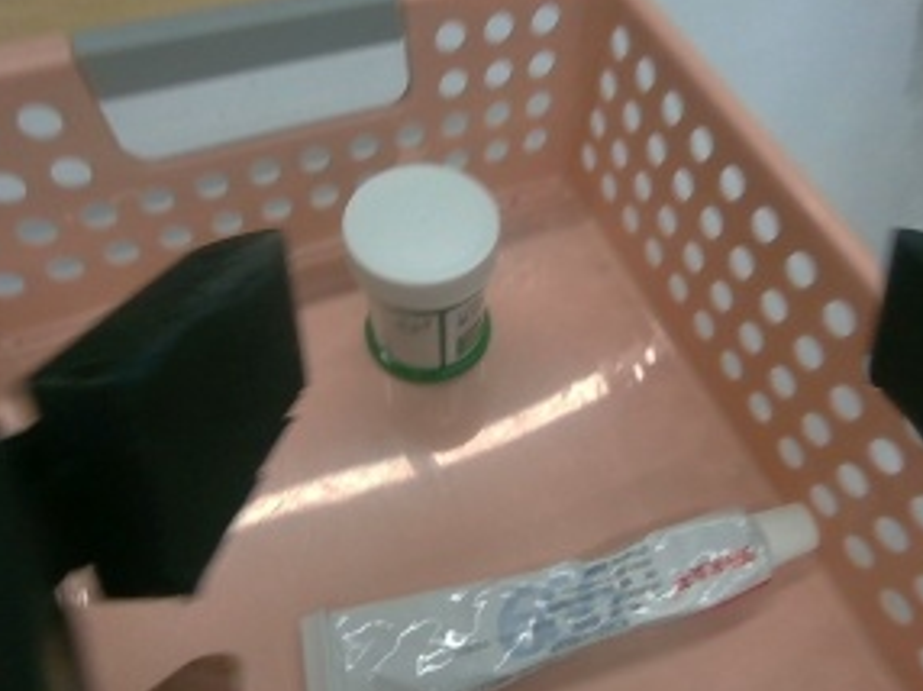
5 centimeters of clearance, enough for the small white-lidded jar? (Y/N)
Y
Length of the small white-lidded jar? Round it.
6 centimeters
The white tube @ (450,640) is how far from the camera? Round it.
17 centimeters
